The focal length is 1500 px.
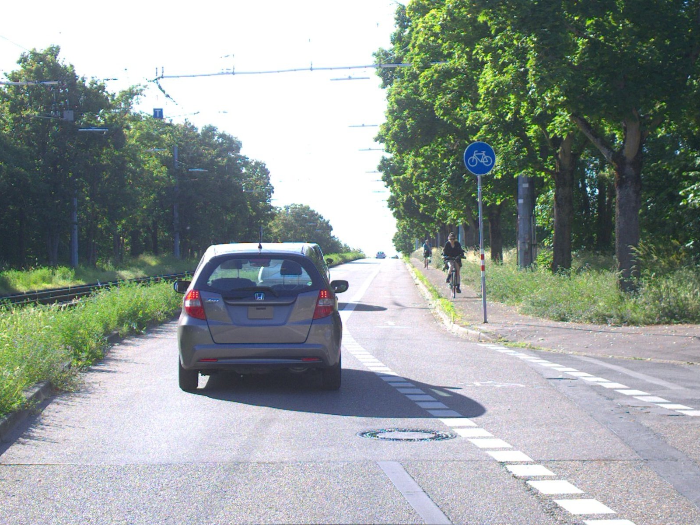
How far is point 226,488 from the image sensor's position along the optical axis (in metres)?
9.15

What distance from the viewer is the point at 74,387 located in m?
15.1

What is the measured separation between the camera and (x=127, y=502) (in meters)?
8.69

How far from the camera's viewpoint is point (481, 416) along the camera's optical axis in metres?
13.0

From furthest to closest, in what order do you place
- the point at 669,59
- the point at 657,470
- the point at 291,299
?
the point at 669,59
the point at 291,299
the point at 657,470

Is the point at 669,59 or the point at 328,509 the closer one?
the point at 328,509

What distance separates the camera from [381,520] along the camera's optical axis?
8.07 metres

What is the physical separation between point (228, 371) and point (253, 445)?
322cm

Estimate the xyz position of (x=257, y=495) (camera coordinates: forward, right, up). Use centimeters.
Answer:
(890, -55, -137)

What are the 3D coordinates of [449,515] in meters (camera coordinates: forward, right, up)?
(8.26, 0.55, -1.38)

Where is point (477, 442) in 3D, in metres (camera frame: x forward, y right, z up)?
(11.25, 0.96, -1.34)

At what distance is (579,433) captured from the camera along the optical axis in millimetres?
11841

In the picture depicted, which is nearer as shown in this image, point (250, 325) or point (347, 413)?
point (347, 413)

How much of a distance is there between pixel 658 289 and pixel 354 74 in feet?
113

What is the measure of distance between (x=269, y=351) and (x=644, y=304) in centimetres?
1351

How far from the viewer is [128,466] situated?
400 inches

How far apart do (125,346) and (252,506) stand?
499 inches

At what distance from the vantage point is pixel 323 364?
1427 cm

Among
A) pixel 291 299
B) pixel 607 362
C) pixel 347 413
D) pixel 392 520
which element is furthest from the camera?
pixel 607 362

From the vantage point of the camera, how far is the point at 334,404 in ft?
45.4

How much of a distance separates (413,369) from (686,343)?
547 cm

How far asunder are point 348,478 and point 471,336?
1524 centimetres
